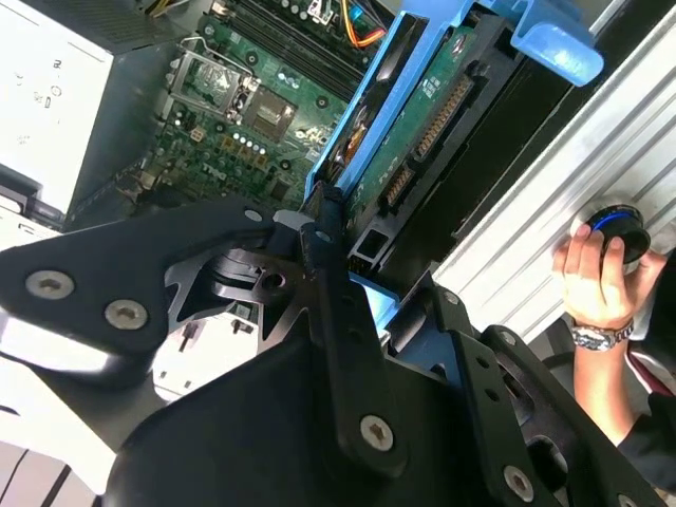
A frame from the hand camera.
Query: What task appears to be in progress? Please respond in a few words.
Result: Assembling or disassembling a computer
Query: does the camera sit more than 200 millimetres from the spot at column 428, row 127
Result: Nope
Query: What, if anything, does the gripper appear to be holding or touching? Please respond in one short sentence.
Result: The gripper appears to be at a blue plastic part inside the computer.
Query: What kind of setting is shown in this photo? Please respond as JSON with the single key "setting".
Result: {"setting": "the open interior of a computer, beside a ridged silver metal surface"}
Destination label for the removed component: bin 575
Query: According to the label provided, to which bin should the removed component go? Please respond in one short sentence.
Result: The removed component should go to bin 575.
